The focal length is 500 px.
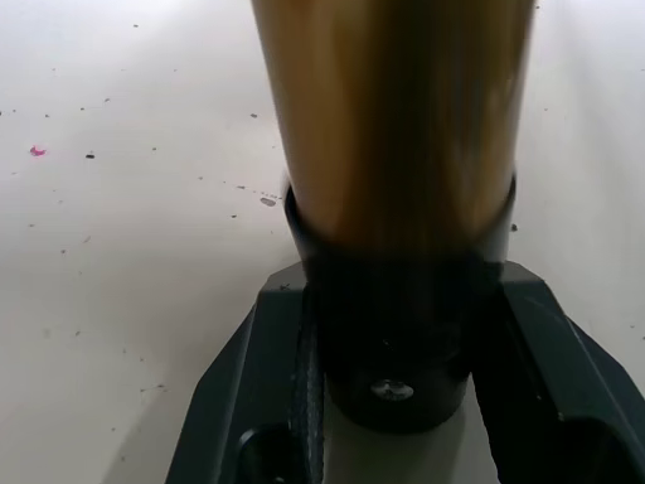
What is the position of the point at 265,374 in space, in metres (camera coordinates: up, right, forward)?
(-0.016, -0.007, 0.063)

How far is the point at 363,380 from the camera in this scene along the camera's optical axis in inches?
3.09

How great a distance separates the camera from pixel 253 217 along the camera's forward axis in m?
0.129

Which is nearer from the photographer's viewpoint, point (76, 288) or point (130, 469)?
point (130, 469)

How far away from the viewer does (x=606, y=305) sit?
110mm

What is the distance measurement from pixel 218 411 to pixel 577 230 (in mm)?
104

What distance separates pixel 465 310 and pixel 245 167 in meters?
0.091

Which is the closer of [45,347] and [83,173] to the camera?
[45,347]

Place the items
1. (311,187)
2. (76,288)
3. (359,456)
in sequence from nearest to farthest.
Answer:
(311,187) < (359,456) < (76,288)

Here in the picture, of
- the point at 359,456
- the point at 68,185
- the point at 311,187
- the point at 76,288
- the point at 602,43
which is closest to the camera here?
the point at 311,187

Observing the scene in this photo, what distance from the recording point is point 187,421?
0.204ft

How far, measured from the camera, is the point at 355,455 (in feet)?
0.296

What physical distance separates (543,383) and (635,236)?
86mm

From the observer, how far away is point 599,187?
0.137 metres

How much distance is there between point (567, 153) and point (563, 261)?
45mm

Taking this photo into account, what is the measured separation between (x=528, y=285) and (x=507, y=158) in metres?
0.023

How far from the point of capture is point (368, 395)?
0.081 metres

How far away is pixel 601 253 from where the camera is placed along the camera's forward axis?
12.0cm

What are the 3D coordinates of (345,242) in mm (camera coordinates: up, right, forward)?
(0, 3, 61)

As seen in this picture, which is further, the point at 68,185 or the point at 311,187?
the point at 68,185

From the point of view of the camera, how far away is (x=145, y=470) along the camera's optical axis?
0.091 m

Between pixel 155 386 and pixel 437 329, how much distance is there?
0.060 metres

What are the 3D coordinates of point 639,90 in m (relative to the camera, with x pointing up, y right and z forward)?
(0.054, 0.113, 0.169)
